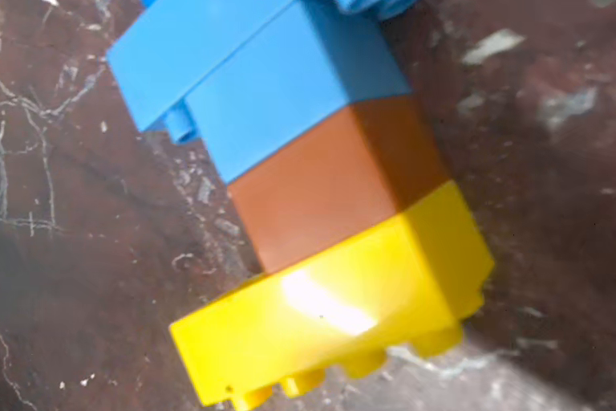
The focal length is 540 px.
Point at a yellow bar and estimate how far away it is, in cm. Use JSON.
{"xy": [393, 286], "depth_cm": 9.2}
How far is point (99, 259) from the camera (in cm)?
18.7
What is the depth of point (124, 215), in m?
0.176
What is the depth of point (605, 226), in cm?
10.1
